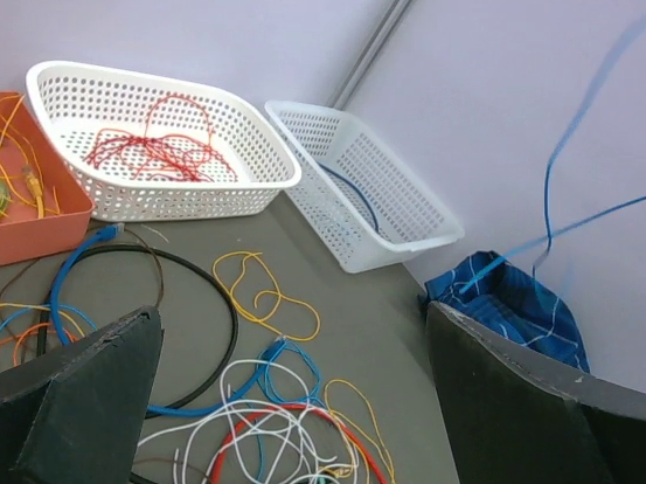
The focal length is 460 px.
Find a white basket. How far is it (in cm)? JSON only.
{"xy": [78, 98], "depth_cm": 62.1}
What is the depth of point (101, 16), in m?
0.580
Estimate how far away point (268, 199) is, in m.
0.669
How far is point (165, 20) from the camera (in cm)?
63.0
